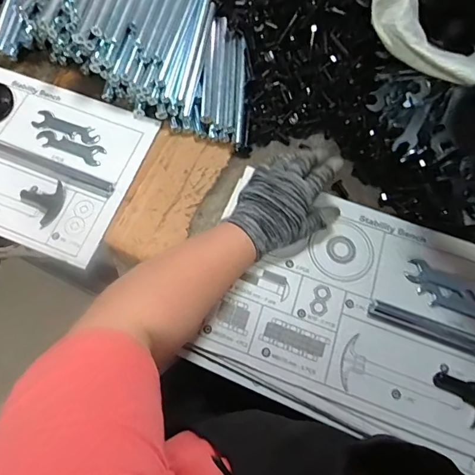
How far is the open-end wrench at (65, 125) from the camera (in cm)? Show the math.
Opposite edges: (32, 121), (97, 142)
True size across the view ≈ 9.1 cm
Size in the image = √((97 - 32)² + (142 - 121)²) = 68 px
Focal length ≈ 420 px
Distance from the camera = focal length · true size / size in the image = 420 · 9.1 / 68 = 56.2 cm
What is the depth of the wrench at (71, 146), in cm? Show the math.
Opposite edges: (39, 132), (105, 154)
True size across the view ≈ 9.1 cm
Size in the image = √((105 - 39)² + (154 - 132)²) = 70 px
Distance from the camera = focal length · true size / size in the image = 420 · 9.1 / 70 = 54.6 cm
